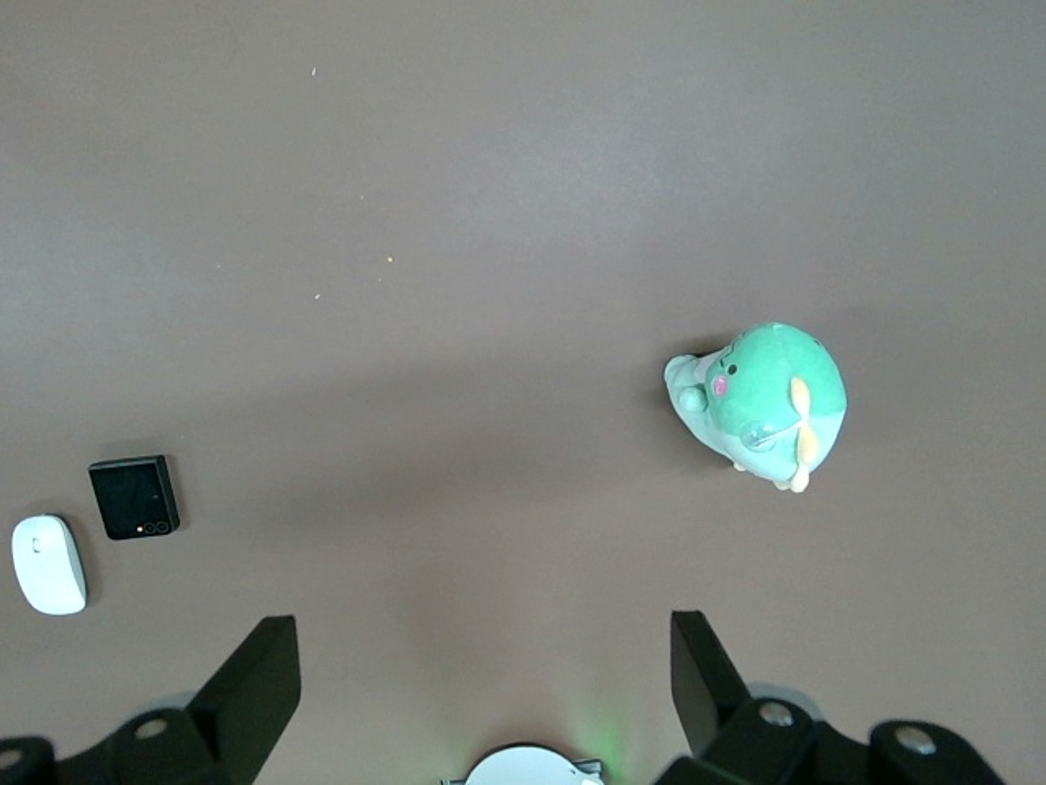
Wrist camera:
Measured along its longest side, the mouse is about 0.113 meters.
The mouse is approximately 0.066 meters in width.
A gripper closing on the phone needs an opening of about 0.079 meters.
